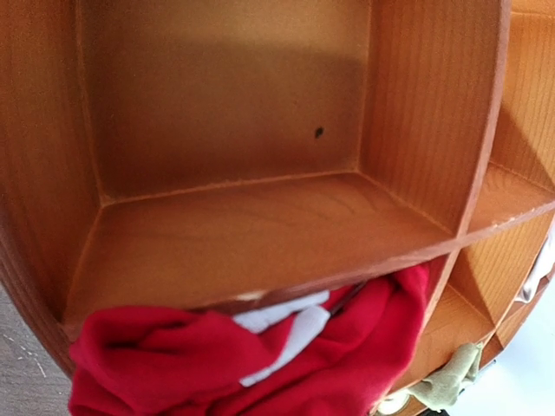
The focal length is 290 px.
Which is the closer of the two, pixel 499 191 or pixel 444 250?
pixel 444 250

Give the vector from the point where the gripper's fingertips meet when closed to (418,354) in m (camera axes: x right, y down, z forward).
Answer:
(0.064, 0.015, 0.028)

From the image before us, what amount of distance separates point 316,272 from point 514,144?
12.9cm

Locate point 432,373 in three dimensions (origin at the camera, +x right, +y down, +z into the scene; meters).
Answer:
(0.070, 0.075, 0.113)

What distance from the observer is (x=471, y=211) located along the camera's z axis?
0.060m

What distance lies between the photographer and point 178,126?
0.072 metres

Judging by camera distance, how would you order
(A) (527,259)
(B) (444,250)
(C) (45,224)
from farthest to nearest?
1. (A) (527,259)
2. (B) (444,250)
3. (C) (45,224)

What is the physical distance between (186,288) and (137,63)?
0.057m

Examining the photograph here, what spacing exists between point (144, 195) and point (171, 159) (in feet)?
0.043

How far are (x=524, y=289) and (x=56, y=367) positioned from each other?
0.775 ft

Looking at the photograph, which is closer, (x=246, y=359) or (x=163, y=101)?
(x=246, y=359)

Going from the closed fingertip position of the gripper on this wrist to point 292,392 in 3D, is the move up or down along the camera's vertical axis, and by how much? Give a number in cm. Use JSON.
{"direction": "up", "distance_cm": 2.1}

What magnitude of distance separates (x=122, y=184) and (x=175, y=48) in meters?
0.040

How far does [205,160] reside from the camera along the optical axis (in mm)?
79

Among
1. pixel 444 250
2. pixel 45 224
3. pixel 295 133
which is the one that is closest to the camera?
pixel 45 224

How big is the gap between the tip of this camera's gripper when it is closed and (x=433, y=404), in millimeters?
77

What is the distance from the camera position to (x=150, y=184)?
7.6 cm

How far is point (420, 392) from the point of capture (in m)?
0.110

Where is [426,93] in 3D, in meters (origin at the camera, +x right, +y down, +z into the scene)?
(0.036, -0.031, 0.064)

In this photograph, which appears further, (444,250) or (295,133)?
(295,133)

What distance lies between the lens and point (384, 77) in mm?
77

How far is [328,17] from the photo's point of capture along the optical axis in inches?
2.86

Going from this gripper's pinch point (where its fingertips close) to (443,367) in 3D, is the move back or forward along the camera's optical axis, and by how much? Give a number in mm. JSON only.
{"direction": "forward", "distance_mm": 22}

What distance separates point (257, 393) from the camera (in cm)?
4.6

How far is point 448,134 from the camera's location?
60 mm

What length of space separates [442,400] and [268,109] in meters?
0.141

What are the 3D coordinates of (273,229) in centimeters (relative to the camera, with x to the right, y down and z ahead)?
(-0.3, 0.3, 6.5)
